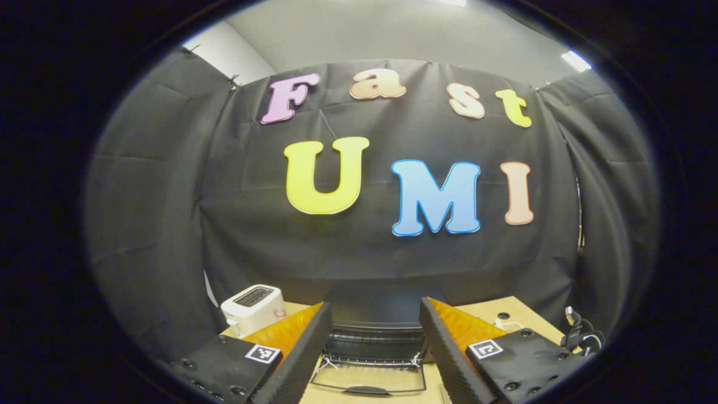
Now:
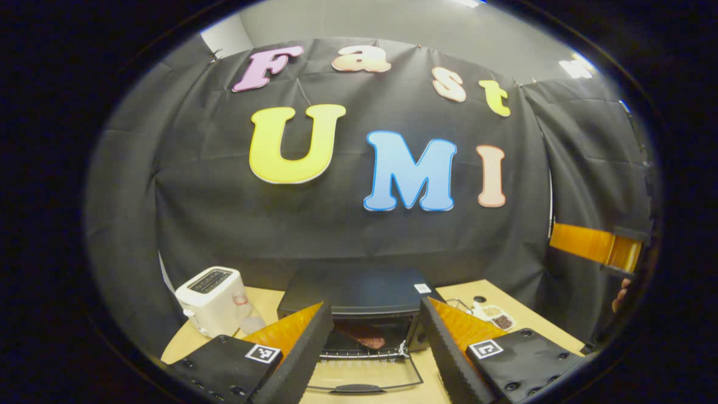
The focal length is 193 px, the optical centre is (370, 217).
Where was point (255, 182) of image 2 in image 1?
[294, 211]
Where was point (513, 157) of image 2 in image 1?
[539, 170]
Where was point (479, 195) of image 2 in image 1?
[506, 213]
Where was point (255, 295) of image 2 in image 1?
[292, 309]
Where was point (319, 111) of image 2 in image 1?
[344, 144]
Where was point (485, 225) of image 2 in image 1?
[513, 242]
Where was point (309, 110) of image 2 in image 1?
[335, 143]
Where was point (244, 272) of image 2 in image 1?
[285, 290]
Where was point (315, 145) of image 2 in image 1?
[344, 178]
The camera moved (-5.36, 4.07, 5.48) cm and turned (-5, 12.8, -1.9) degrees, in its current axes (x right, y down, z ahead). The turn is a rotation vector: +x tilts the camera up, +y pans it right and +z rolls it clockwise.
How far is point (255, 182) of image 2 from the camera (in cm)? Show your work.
Same point in image 1: (294, 211)
Lens distortion: too large to triangulate
Estimated depth ≈ 57.2 cm
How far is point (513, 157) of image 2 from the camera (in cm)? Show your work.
Same point in image 1: (539, 170)
Lens distortion: too large to triangulate
Estimated depth ≈ 72.7 cm
